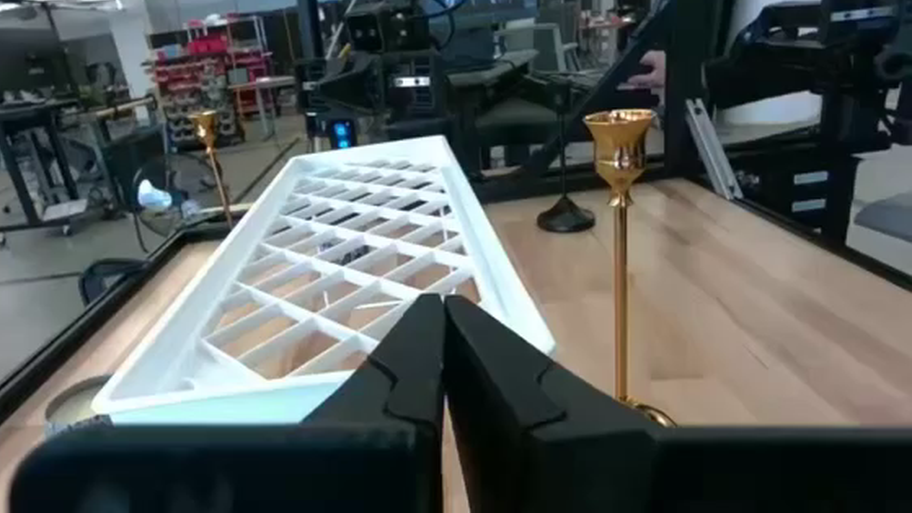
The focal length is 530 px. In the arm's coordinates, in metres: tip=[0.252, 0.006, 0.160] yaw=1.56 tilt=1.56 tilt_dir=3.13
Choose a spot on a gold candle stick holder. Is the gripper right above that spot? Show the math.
Gold candle stick holder: pixel (615, 126)
Where the gripper would land: below the picture
Gap right in the picture: about 0.094 m
Gap up in the picture: about 0.154 m
Picture right, in the arm's axes = (cos(yaw), sin(yaw)) = (cos(1.56), sin(1.56)) = (0.011, 1.000)
Picture up, in the arm's axes = (-sin(yaw), cos(yaw)) = (-1.000, 0.011)
Move = gap right * picture right + gap up * picture up = 0.094 * (0.011, 1.000) + 0.154 * (-1.000, 0.011) = (-0.153, 0.096) m
Target = tip + move = (0.252, 0.006) + (-0.153, 0.096) = (0.099, 0.102) m
Distance to move = sqrt((-0.153)^2 + 0.096^2) = 0.181 m
Lined up (within 0.02 m)? 0.181 >= 0.02, so no
